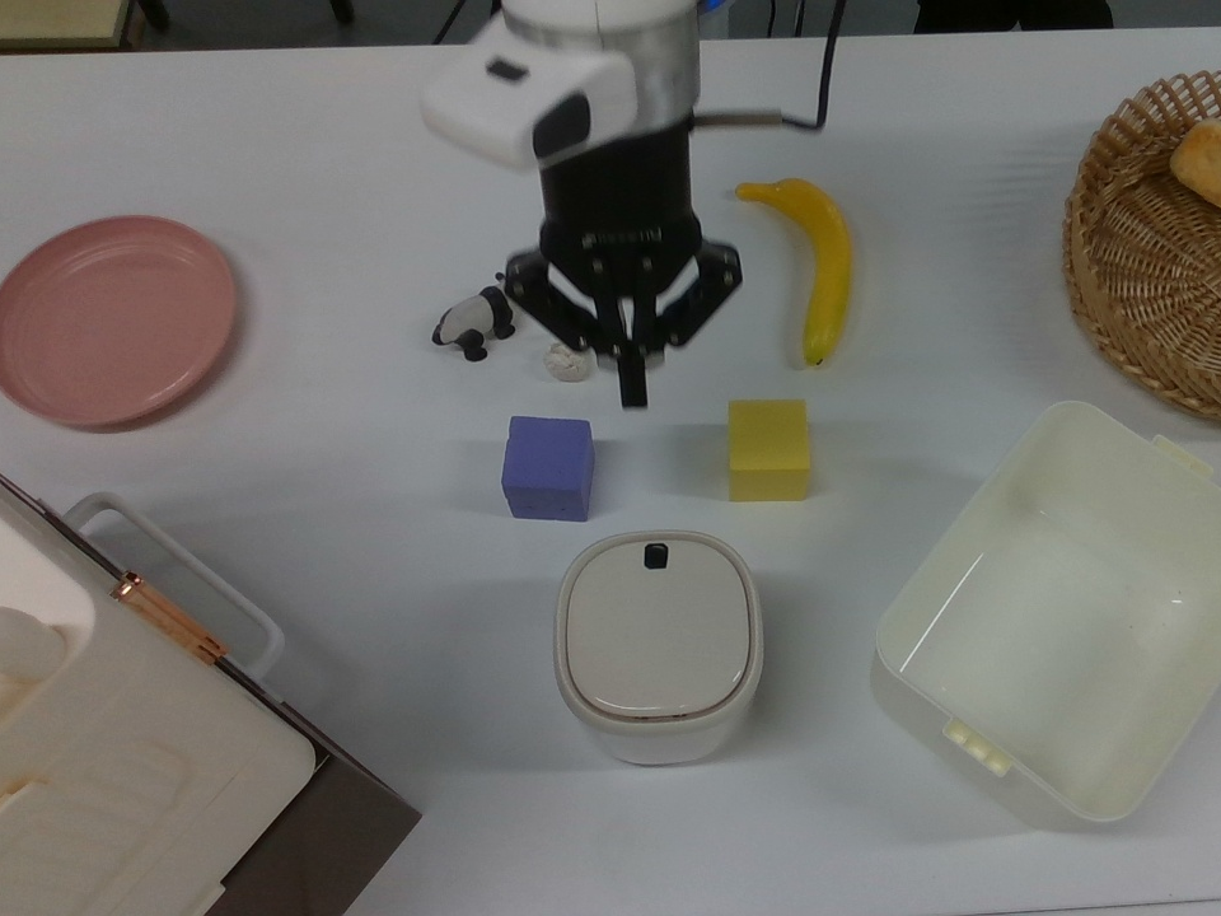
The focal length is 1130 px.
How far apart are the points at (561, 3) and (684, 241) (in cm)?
14.3
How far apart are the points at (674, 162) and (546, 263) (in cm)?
9.6
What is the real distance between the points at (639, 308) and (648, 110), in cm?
12.2
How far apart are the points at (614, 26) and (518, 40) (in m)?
0.045
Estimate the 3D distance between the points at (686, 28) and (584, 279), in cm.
14.6
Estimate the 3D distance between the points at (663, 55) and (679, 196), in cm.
7.7
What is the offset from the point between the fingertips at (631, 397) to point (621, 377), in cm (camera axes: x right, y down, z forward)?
-0.3, -1.0, -2.4
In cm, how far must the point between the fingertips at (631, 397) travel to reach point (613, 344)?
4.9
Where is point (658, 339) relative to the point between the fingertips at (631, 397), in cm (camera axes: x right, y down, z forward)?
1.8, -3.0, -3.4
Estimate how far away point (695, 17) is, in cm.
49.8
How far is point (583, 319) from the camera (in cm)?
62.1
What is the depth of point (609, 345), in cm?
61.7
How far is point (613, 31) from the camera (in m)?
0.474
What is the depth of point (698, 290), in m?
0.605
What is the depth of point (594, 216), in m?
0.538
